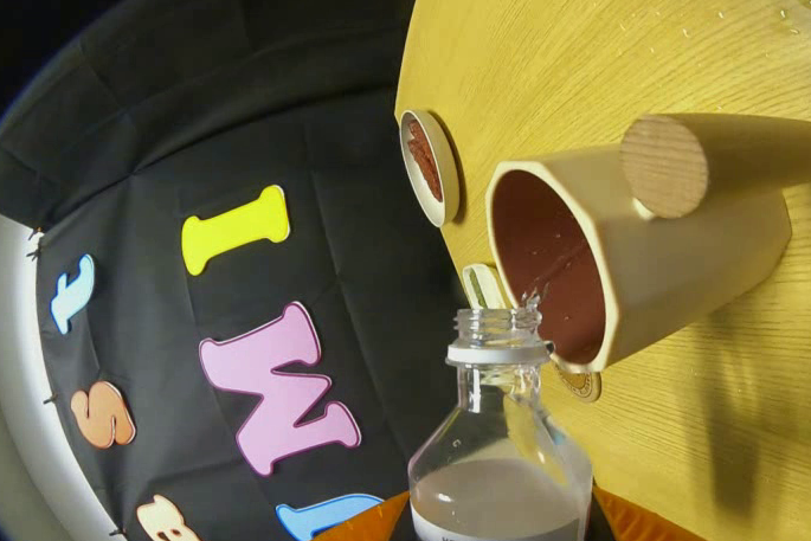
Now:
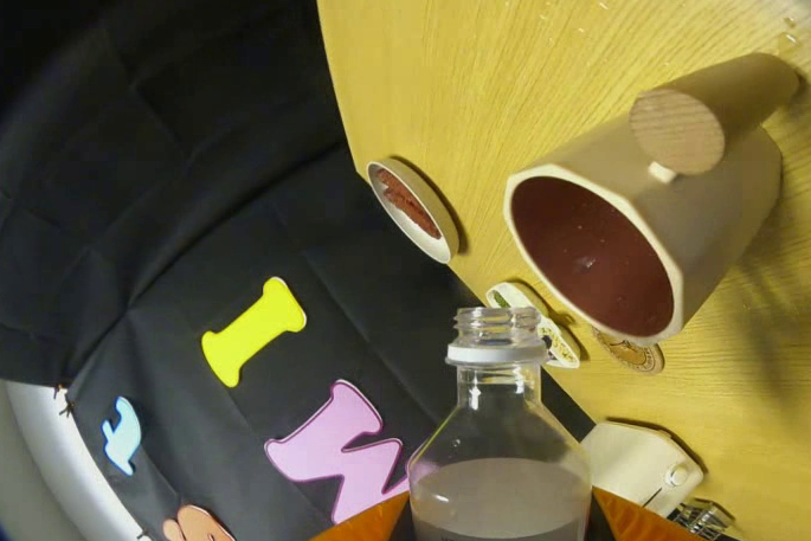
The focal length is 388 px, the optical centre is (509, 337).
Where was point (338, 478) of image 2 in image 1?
[257, 397]
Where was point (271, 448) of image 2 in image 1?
[206, 347]
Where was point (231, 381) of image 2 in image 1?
[195, 270]
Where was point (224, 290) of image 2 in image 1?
[225, 182]
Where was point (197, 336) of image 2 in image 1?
[181, 217]
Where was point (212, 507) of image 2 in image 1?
[126, 389]
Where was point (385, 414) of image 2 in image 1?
[326, 349]
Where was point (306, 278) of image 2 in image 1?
[304, 196]
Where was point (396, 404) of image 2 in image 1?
[340, 342]
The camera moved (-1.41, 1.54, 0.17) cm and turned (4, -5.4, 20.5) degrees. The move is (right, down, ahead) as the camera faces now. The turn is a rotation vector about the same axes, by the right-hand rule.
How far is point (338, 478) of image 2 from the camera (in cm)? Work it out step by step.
In image 1: (257, 397)
Lens distortion: too large to triangulate
Depth: about 71.3 cm
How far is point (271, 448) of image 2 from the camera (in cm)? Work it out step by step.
In image 1: (206, 347)
Lens distortion: too large to triangulate
Depth: about 71.0 cm
